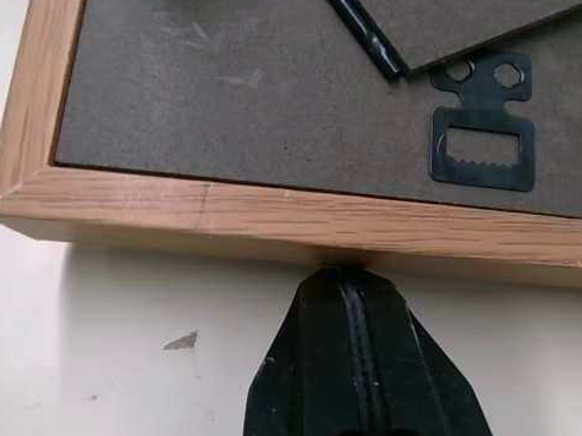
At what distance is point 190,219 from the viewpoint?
0.258 feet

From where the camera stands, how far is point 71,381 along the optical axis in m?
0.09

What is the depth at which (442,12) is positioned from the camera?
0.312 ft

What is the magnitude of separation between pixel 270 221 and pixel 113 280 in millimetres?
43

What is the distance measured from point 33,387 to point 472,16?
4.45 inches

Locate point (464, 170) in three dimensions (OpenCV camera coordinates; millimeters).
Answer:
(32, -9, 88)

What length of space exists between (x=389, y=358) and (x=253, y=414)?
2.0 cm

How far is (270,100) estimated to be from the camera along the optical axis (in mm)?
89

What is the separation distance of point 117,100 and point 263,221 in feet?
0.11

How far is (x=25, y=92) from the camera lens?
3.28 inches

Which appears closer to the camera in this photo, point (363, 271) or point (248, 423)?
point (248, 423)

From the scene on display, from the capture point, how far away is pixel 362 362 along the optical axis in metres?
0.07

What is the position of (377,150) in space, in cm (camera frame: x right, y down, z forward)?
(1.6, -1.2, 8.8)

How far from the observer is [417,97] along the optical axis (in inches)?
3.62

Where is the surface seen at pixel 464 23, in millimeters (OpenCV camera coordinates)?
(34, -38, 95)

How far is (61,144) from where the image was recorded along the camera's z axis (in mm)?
81

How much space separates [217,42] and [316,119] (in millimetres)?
24

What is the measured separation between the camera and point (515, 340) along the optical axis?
0.10 m

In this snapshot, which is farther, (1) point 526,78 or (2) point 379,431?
(1) point 526,78

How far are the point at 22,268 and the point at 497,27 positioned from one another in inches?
4.29

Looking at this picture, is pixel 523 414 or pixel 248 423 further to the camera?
pixel 523 414
